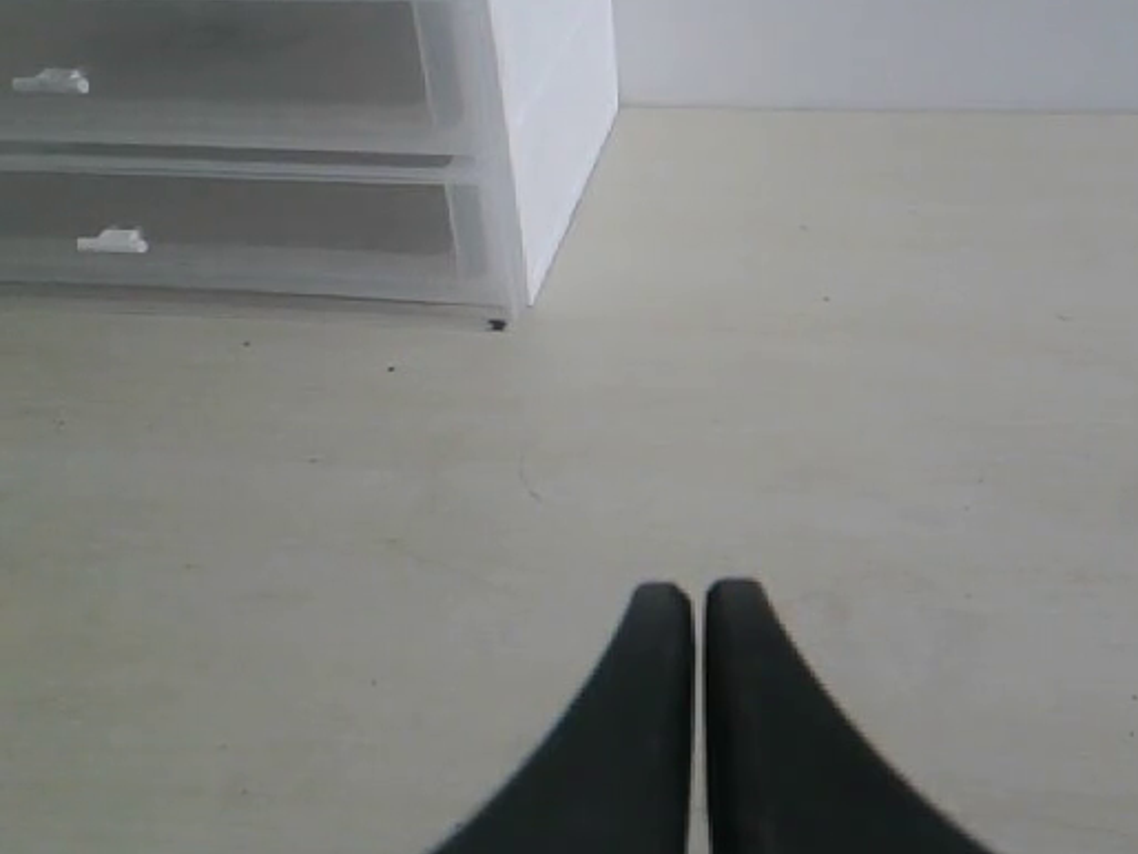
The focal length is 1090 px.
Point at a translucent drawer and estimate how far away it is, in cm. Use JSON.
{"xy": [149, 69], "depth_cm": 43.7}
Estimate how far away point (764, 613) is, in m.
0.10
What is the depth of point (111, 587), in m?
0.36
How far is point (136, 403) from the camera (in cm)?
44.8
